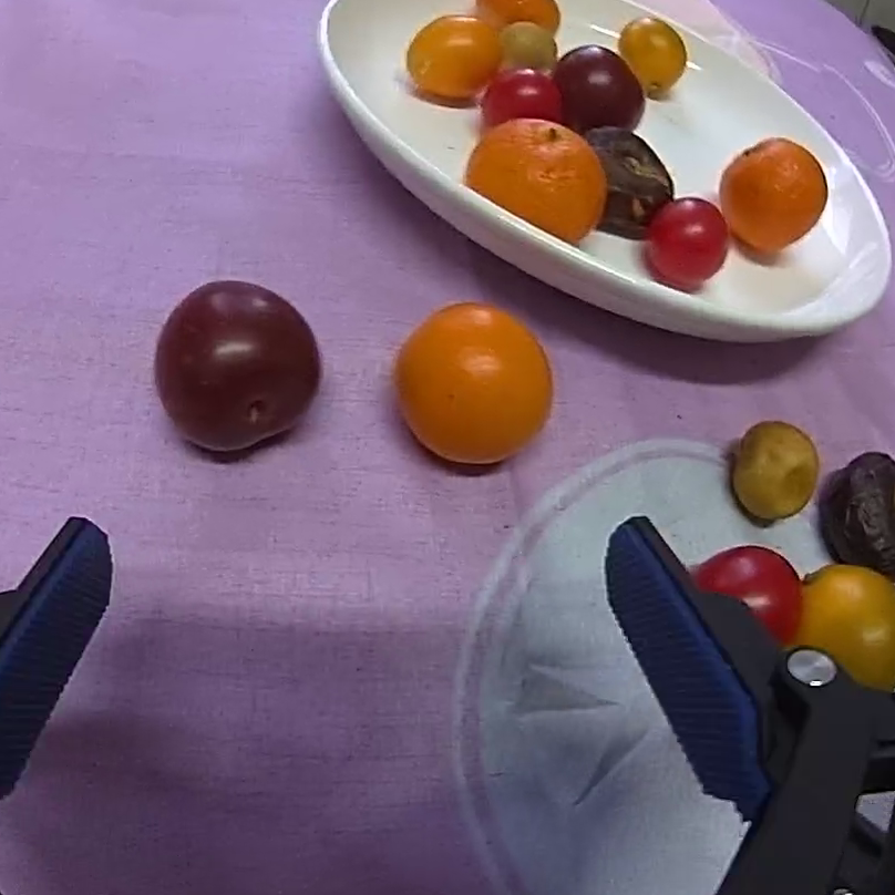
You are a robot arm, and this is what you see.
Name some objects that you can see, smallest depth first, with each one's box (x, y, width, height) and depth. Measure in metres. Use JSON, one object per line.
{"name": "red cherry tomato", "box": [693, 545, 110, 100], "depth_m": 0.132}
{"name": "red cherry tomato", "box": [645, 198, 85, 92], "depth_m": 0.197}
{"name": "dark brown dried fruit", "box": [585, 126, 88, 113], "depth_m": 0.212}
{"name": "red cherry tomato", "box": [481, 69, 82, 59], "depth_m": 0.228}
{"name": "yellow cherry tomato", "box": [619, 17, 69, 79], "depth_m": 0.290}

